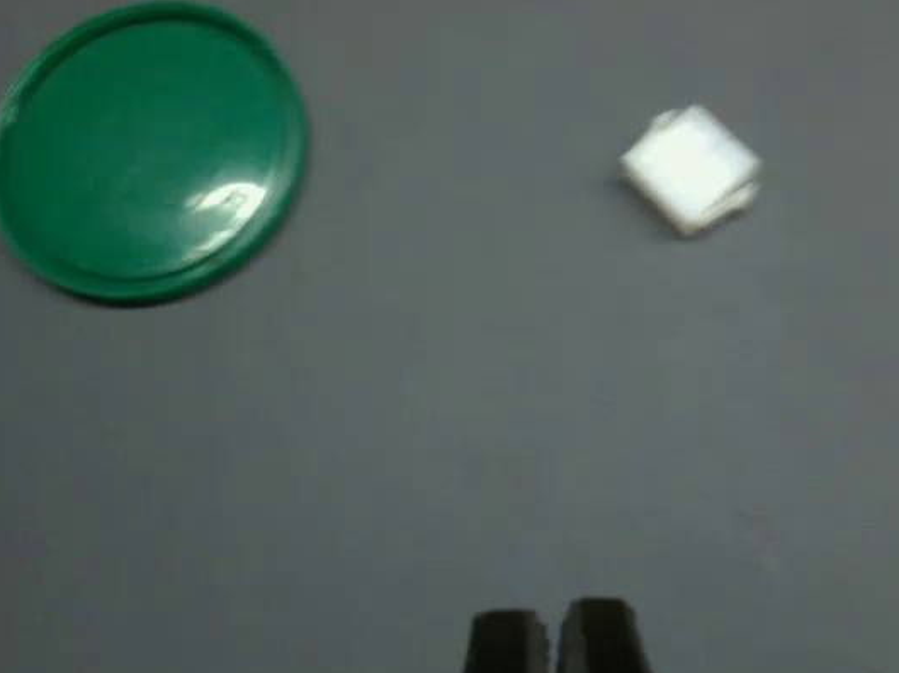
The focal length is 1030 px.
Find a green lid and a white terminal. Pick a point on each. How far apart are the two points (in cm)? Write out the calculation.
Green lid: pixel (148, 148), depth ≈ 28.8 cm
White terminal: pixel (690, 169), depth ≈ 26.2 cm
Offset across the image ≈ 14.6 cm
Depth offset = 28.8 - 26.2 = 2.6 cm
Distance = √(offset across the image² + depth offset²) = √(14.6² + 2.6²) = 14.8 cm
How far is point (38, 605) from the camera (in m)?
0.252
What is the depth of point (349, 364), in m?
0.265
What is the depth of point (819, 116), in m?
0.277
